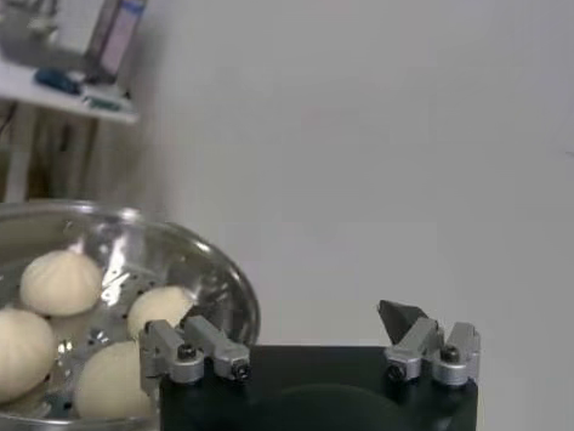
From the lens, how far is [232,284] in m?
0.431

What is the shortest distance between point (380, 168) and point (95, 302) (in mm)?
370

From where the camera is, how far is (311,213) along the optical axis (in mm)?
615

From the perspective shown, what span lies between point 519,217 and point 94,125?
5.402ft

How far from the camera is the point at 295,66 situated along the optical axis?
0.670 metres

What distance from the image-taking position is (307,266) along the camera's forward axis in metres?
0.612

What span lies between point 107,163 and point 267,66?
3.154ft

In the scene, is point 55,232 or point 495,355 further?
point 55,232

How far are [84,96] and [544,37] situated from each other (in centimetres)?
89.4

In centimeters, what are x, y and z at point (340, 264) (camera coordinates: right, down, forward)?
(7.4, 6.7, 56.1)

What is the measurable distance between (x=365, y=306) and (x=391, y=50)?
333 mm

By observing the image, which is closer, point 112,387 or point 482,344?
point 112,387

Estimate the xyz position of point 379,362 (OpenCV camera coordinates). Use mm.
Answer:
(37, 59, 160)

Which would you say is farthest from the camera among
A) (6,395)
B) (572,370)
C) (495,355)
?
(495,355)

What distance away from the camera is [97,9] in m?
1.127

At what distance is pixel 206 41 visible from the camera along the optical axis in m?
0.927

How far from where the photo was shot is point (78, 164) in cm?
177.7

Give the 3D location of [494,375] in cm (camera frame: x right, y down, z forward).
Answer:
(20.5, 15.8, 39.5)

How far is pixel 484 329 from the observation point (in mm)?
405

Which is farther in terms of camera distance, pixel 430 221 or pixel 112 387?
pixel 430 221

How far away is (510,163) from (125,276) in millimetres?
441

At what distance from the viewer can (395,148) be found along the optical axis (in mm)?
503

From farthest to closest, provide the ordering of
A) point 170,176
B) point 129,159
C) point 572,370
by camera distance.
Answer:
point 129,159, point 170,176, point 572,370
